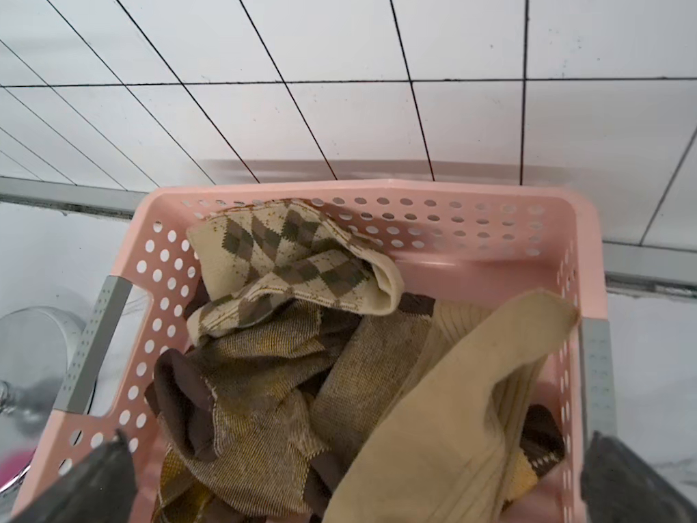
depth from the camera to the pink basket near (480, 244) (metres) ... 0.289
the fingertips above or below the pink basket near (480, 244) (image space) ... below
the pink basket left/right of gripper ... right
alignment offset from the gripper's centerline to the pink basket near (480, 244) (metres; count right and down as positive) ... (0.077, 0.062)
